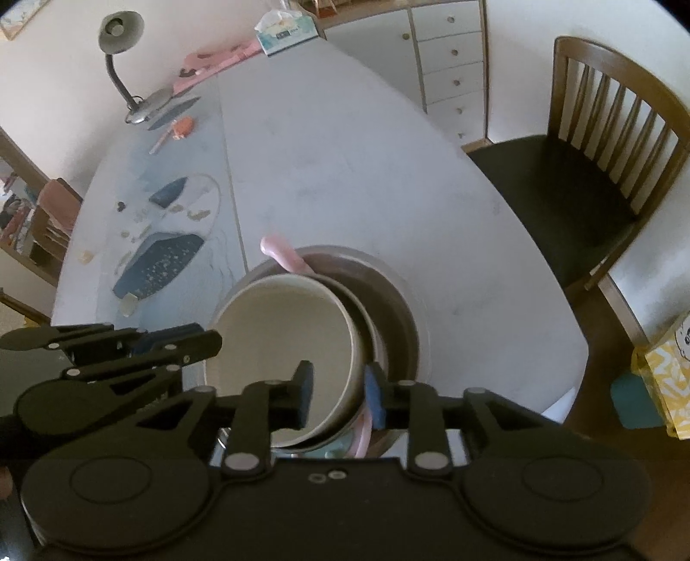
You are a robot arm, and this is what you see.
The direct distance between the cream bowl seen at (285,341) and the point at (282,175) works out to 29.0 cm.
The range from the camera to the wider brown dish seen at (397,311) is 23.3 cm.
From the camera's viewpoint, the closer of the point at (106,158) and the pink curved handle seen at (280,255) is the pink curved handle seen at (280,255).
